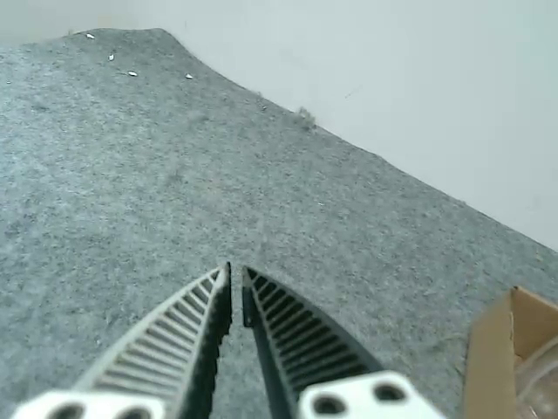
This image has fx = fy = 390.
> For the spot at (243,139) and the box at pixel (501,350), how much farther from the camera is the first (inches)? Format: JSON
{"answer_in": 4.2}
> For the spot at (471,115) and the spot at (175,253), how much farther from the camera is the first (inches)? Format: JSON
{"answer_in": 7.1}
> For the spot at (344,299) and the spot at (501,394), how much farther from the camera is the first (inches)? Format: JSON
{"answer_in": 1.7}
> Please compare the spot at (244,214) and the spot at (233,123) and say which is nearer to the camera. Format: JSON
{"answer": "spot at (244,214)"}
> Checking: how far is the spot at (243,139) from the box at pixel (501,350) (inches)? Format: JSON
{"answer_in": 9.6}
